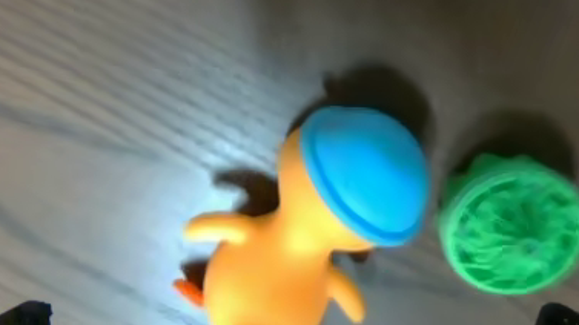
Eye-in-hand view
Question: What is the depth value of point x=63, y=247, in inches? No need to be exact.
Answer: ~9 in

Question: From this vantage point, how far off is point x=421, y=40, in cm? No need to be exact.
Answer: ~19 cm

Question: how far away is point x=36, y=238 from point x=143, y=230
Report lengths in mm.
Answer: ~52 mm

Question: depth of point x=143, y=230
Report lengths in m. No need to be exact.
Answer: ~0.22 m

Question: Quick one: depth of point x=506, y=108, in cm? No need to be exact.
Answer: ~19 cm

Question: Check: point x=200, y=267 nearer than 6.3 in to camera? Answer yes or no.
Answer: no

